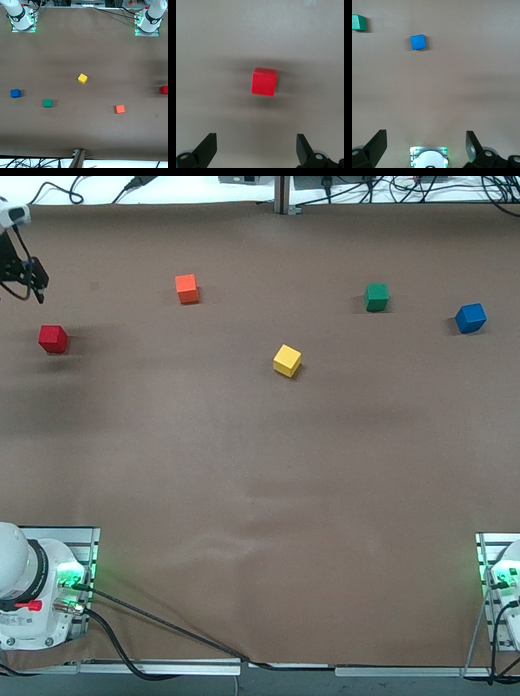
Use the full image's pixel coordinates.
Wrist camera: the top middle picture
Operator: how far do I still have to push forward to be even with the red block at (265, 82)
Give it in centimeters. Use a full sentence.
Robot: The remaining forward travel before the fingers are even with the red block at (265, 82) is 11.9 centimeters.
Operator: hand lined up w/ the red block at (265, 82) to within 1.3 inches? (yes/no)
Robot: No
